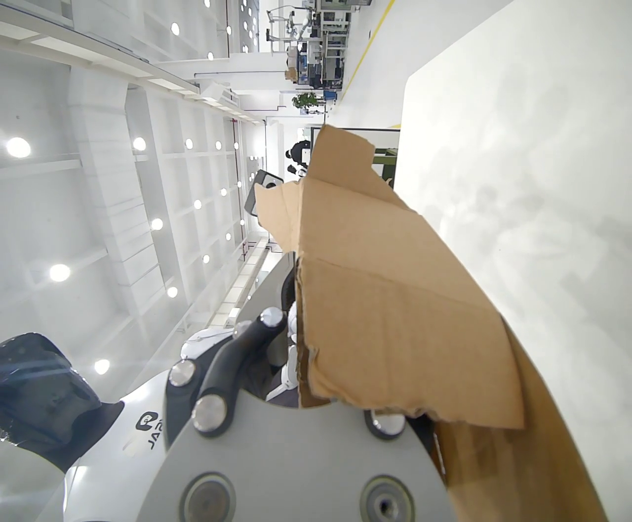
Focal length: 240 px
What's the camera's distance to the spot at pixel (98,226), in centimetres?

389 cm from the camera.

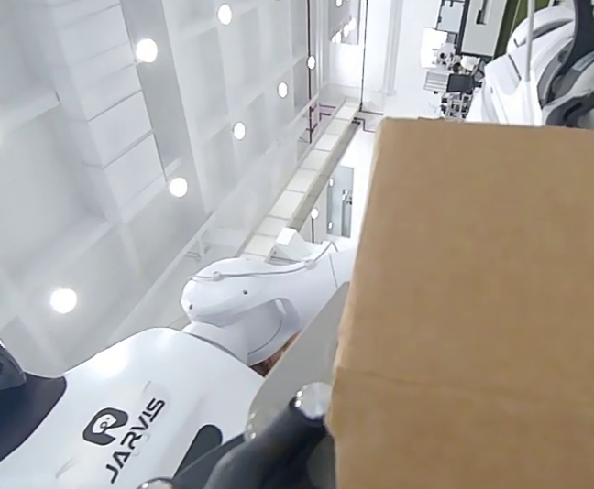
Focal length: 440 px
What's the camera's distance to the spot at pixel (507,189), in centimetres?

8 cm from the camera.

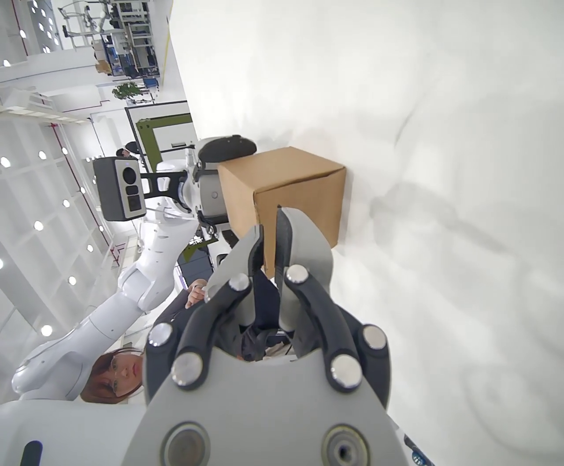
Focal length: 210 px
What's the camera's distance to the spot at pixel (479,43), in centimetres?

7 cm from the camera.

